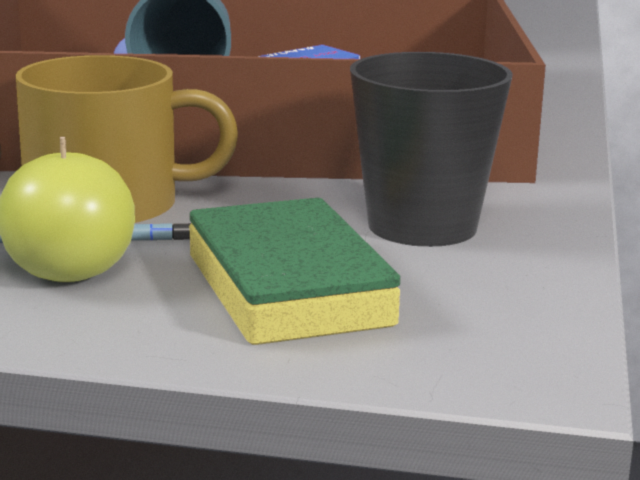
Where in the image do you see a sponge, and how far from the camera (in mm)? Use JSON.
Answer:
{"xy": [293, 270], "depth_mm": 594}

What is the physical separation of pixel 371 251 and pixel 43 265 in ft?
0.52

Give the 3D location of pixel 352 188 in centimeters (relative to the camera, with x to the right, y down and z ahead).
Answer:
(2.0, -3.1, 78.3)

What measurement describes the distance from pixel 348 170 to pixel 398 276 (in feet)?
0.71

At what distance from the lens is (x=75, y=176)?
2.018ft

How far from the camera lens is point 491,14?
0.99 m

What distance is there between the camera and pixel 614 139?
207.4 cm

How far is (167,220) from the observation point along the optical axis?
28.56 inches

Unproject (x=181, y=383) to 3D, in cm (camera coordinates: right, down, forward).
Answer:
(-5.9, 6.1, 54.5)

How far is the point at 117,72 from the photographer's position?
0.77 m

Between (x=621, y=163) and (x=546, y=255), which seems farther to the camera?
(x=621, y=163)

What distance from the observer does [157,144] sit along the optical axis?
71.7 cm

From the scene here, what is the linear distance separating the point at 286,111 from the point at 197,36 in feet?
0.57

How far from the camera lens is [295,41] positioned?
102.6cm

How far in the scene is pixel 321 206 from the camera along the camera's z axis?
0.68 m

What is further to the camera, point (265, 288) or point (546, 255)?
point (546, 255)

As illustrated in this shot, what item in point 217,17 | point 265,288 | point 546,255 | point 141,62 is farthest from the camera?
point 217,17

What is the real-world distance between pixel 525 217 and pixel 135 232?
22.4cm
